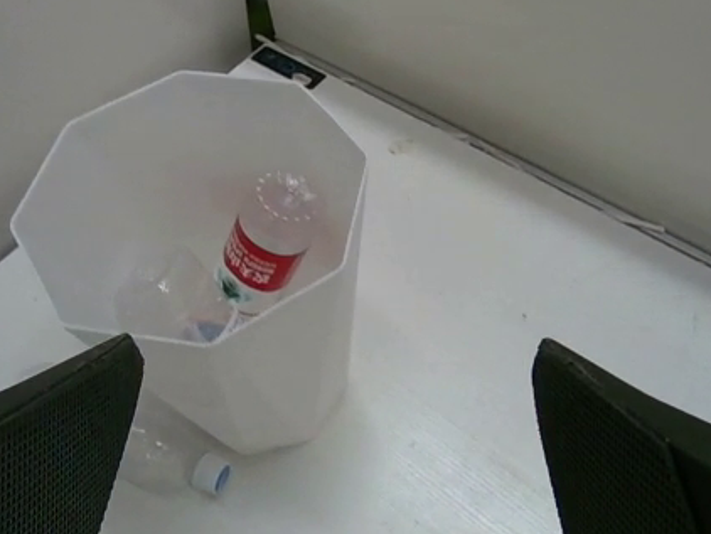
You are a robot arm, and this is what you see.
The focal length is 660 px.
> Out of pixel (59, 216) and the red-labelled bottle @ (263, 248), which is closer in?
pixel (59, 216)
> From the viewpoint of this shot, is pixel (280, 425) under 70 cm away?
yes
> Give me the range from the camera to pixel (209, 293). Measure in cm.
around 54.0 cm
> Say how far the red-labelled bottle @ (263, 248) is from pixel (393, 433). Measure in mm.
around 226 mm
